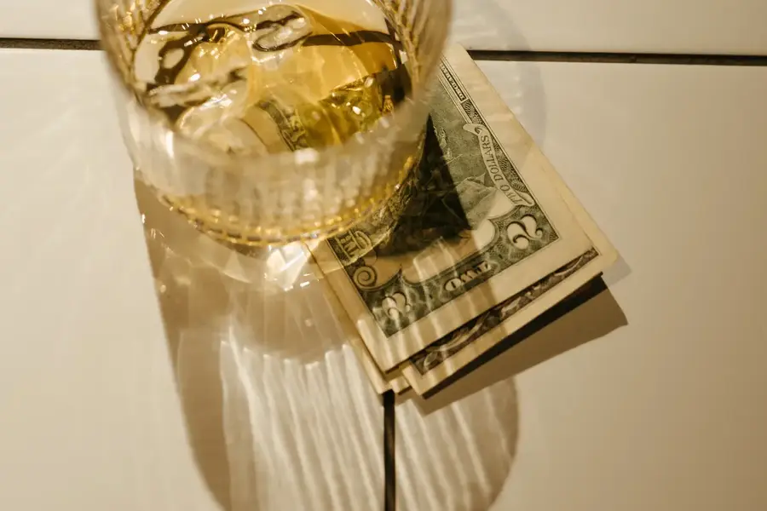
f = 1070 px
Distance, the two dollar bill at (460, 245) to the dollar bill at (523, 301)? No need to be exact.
roughly 23 millimeters

